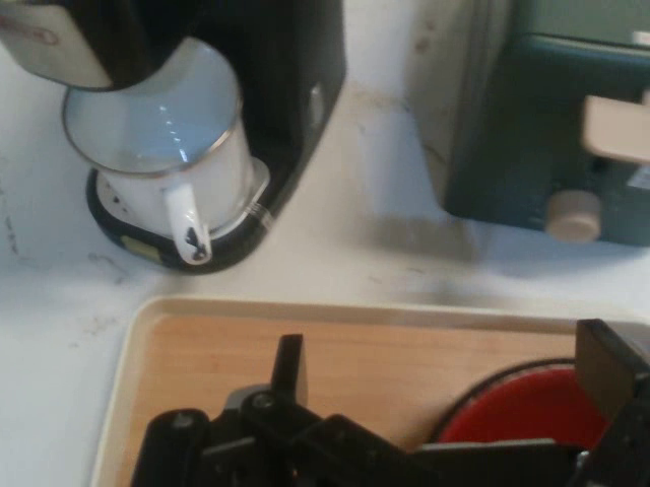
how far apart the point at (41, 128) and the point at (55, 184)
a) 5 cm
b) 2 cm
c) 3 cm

a

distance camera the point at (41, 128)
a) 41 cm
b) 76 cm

a

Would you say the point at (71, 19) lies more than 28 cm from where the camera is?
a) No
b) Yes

a

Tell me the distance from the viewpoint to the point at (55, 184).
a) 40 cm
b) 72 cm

a

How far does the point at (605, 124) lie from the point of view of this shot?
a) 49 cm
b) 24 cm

b

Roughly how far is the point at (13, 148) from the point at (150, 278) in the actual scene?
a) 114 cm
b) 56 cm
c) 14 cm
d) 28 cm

c

